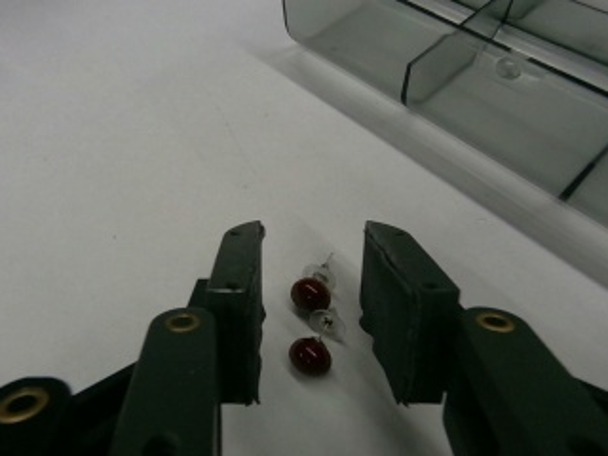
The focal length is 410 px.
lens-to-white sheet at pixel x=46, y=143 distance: 15.9 centimeters
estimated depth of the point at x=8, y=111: 17.0 centimeters
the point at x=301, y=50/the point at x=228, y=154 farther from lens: The point at x=301, y=50
